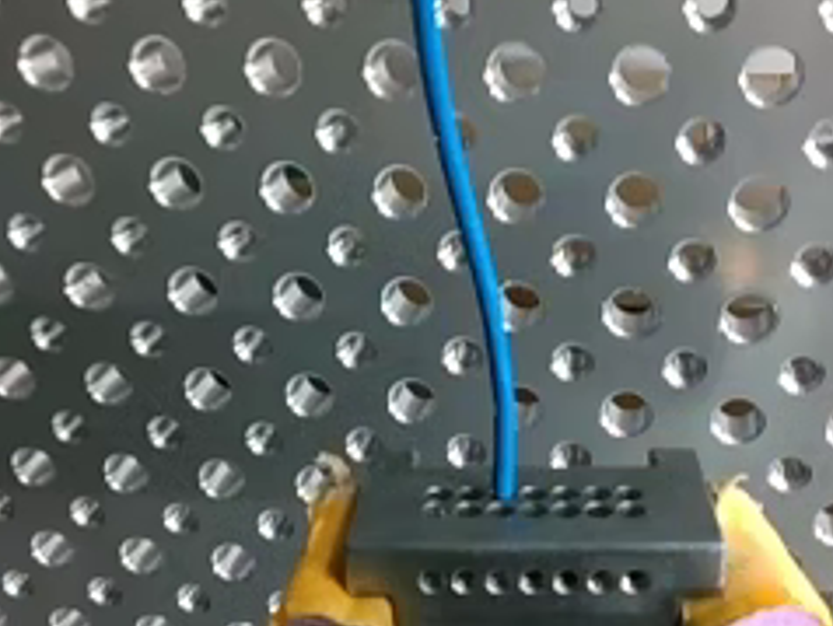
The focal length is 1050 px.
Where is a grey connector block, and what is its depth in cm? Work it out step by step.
Location: (575, 561)
Opposite edges: (348, 543), (719, 543)
Size in pixels = 719 - 348 = 371 px
True size ≈ 4.0 cm
Distance = focal length × true size / size in pixels = 1050 × 4.0 / 371 = 11.3 cm
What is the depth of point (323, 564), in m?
0.119
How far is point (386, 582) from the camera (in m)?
0.116
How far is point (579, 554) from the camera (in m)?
0.112
